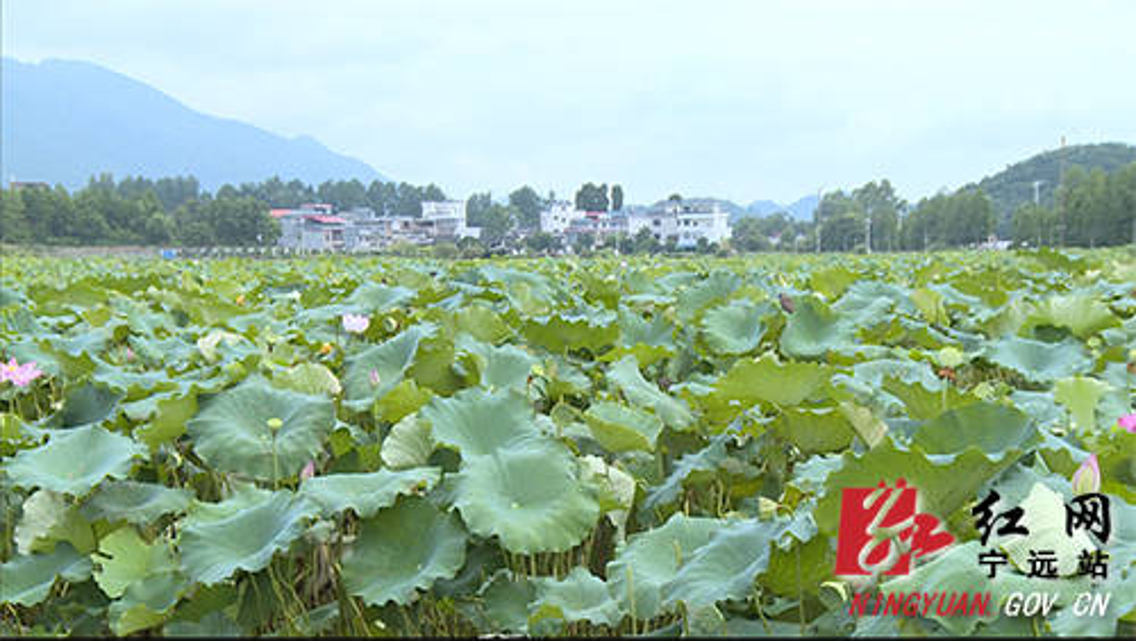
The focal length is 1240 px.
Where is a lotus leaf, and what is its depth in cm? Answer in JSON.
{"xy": [262, 430], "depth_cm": 466.9}
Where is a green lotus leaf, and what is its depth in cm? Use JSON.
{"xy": [919, 473], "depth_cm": 348.6}
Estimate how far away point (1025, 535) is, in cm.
333.5
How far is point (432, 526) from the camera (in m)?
3.925
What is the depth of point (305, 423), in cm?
458.7
